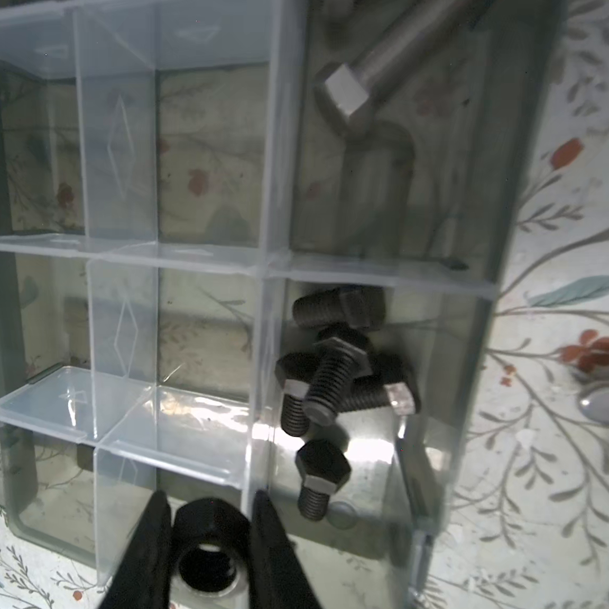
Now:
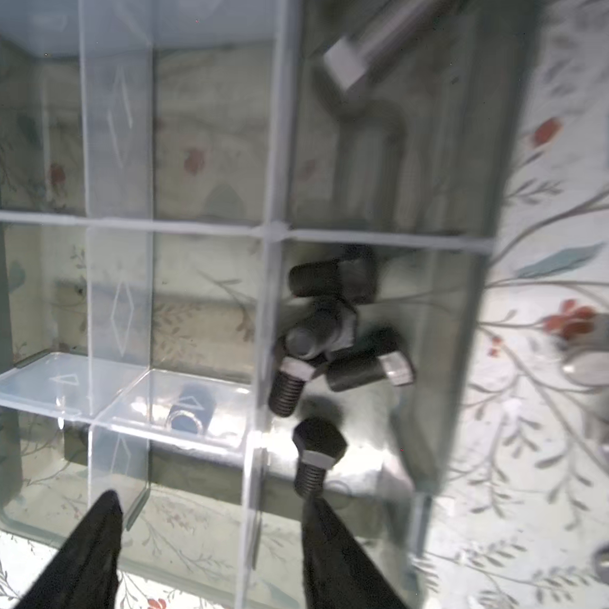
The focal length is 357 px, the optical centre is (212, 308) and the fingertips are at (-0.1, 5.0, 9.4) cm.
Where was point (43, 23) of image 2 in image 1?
[47, 52]
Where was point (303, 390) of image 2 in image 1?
[306, 412]
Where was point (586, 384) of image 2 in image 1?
[604, 421]
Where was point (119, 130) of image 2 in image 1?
[121, 155]
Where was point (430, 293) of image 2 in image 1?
[438, 320]
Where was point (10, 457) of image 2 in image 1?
[25, 466]
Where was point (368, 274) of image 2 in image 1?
[370, 305]
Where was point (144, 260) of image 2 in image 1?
[150, 280]
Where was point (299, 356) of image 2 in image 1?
[302, 379]
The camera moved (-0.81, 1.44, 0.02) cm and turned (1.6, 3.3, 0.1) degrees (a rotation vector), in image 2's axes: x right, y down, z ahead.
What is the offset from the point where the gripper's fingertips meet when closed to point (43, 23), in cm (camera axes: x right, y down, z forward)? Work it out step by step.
Same point in image 1: (47, 52)
Lens distortion: small
With the camera's turn undone = (47, 52) rotated by (-1.6, -3.3, -0.1) degrees = (24, 60)
Shift in y = 60 - 23 = 37 px
Pixels from centre = 60 - 308 = -248 px
Depth = (focal length * move down - pixels from centre * move ahead) / shift = (357 * 1.44 - (-248) * 0.02) / 37 = (514.08 - (-4.96)) / 37 = 519.04 / 37 = 14.0 cm
Right of the camera: about -6.6 cm
Down from the camera: about -10.5 cm
From the fingertips = (right, down, depth) - fingertips = (-6.6, -10.5, 14.0) - (-0.1, 5.0, 9.4) = (-6.5, -15.5, 4.6) cm
Would the fingertips close on that exact spot? no
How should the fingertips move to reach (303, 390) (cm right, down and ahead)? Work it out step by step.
Same point in image 1: (306, 412)
Lens distortion: small
With the camera's turn undone = (306, 412) rotated by (-1.6, -3.3, -0.1) degrees = (285, 421)
Shift in y = 421 - 390 = 31 px
Pixels from centre = 421 - 308 = 113 px
Depth = (focal length * move down - pixels from centre * move ahead) / shift = (357 * 1.44 - 113 * 0.02) / 31 = (514.08 - 2.26) / 31 = 511.82 / 31 = 16.5 cm
Right of the camera: about 4.2 cm
Down from the camera: about 3.6 cm
From the fingertips = (right, down, depth) - fingertips = (4.2, 3.6, 16.5) - (-0.1, 5.0, 9.4) = (4.3, -1.4, 7.1) cm
Would the fingertips close on that exact spot? no
